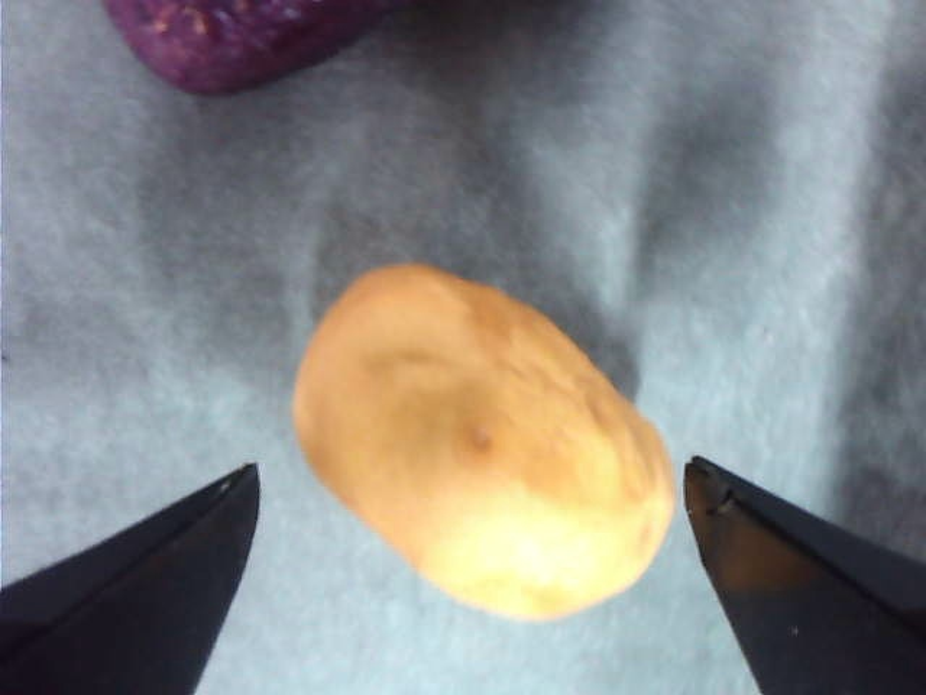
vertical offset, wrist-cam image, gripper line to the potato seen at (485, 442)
up by 1.3 cm
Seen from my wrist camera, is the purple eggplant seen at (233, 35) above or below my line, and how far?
up by 8.3 cm
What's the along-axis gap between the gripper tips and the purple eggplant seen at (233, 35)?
1.7 cm
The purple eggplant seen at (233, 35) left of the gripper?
yes
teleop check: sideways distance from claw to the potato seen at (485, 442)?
right by 0.2 cm
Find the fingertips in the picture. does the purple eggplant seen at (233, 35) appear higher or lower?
higher
